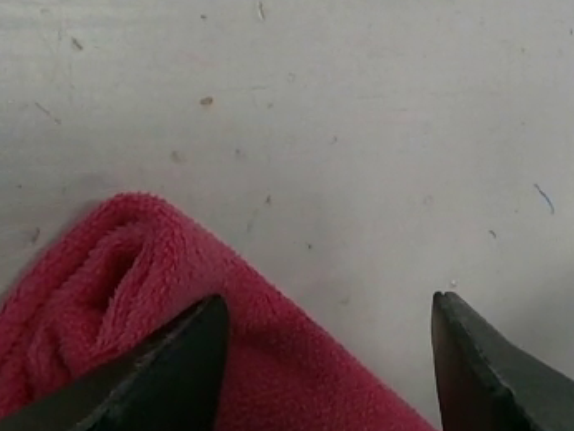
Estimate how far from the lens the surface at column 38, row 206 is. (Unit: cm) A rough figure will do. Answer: The surface at column 38, row 206 sits about 14 cm away.
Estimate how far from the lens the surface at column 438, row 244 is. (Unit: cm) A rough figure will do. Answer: The surface at column 438, row 244 sits about 23 cm away.
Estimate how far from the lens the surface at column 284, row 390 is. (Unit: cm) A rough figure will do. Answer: The surface at column 284, row 390 sits about 15 cm away.
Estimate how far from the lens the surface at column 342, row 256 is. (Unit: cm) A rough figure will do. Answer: The surface at column 342, row 256 sits about 20 cm away.
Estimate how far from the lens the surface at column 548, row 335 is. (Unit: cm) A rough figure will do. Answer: The surface at column 548, row 335 sits about 29 cm away.
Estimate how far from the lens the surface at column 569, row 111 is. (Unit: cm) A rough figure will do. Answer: The surface at column 569, row 111 sits about 29 cm away.
